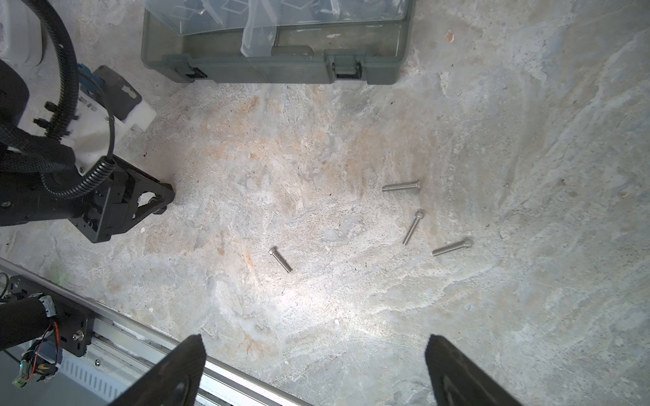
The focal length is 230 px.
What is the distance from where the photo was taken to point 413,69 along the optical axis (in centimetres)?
23.4

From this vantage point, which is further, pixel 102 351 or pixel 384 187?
pixel 102 351

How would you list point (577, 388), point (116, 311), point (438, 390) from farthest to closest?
point (116, 311) > point (577, 388) > point (438, 390)

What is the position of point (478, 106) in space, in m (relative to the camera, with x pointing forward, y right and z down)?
(0.219, 0.159, -0.101)

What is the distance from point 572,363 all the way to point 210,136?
0.446m

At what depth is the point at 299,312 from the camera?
273 millimetres

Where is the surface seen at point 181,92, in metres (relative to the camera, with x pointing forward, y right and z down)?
(0.316, -0.183, -0.164)

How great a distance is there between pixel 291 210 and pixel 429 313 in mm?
182

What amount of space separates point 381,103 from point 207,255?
277mm

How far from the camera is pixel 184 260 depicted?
319 millimetres

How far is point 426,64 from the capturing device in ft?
0.757

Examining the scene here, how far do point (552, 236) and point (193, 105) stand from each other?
42.6 centimetres

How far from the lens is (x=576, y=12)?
199 mm

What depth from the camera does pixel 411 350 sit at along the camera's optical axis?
0.240 meters

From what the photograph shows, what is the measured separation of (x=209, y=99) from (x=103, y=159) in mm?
153

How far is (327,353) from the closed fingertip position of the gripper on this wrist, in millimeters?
197

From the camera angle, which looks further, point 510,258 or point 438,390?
point 510,258

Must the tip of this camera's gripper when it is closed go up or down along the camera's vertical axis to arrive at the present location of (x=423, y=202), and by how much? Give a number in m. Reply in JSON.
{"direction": "up", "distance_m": 0.066}

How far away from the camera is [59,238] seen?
1.280 ft

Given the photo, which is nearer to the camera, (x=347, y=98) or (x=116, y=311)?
(x=347, y=98)

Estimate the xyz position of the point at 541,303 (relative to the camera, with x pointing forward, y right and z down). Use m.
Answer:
(0.209, 0.210, 0.073)

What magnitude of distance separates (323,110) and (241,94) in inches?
4.39

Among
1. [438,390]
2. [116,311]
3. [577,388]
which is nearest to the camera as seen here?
[438,390]

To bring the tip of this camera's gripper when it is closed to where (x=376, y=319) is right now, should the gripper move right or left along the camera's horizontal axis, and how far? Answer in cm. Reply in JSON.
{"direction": "right", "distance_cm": 7.0}

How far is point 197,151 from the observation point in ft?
1.016

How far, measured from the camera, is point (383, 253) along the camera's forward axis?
0.807 ft

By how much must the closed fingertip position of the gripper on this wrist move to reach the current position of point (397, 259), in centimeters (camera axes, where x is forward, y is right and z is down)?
(14.8, 9.1, -0.9)
